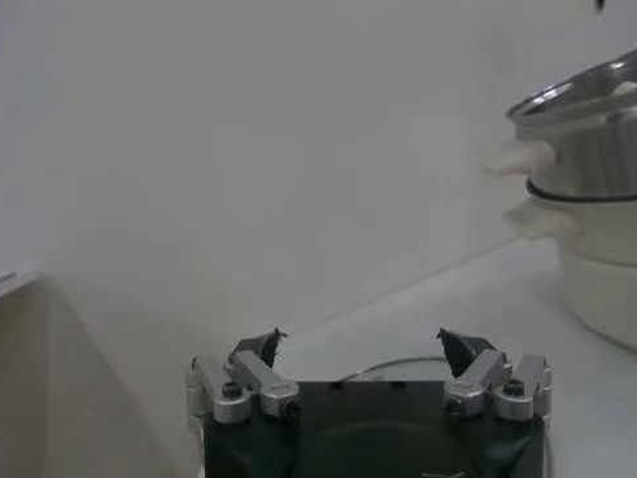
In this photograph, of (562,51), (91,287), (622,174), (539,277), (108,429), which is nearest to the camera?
(622,174)

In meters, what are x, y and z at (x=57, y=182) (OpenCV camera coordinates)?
(-0.381, -0.082, 0.638)

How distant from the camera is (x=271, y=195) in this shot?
0.647m

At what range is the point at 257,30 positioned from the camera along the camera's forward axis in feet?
1.912

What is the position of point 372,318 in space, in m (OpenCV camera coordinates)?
(0.081, 0.118, 0.631)

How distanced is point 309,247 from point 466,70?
0.345 meters

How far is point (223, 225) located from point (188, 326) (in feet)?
0.600

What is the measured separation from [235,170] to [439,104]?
1.024 feet

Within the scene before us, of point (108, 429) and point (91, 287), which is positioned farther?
point (108, 429)

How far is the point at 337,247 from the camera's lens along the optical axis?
67.0 centimetres

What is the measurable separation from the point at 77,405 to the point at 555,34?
3.122 feet

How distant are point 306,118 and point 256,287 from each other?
0.895 feet

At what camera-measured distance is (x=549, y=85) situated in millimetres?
601

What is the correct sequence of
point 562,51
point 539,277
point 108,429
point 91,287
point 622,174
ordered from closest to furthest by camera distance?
point 622,174 → point 539,277 → point 562,51 → point 91,287 → point 108,429

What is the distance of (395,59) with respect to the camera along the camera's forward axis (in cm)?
59.2

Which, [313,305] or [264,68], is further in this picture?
[313,305]

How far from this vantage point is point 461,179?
0.640m

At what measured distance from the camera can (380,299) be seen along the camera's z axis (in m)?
0.681

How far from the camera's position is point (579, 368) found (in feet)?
1.191

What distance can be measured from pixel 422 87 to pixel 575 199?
347 millimetres

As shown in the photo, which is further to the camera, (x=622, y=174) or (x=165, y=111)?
(x=165, y=111)

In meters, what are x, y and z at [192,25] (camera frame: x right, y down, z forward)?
(-0.169, -0.287, 0.581)

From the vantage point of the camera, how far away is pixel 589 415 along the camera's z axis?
31.6 centimetres
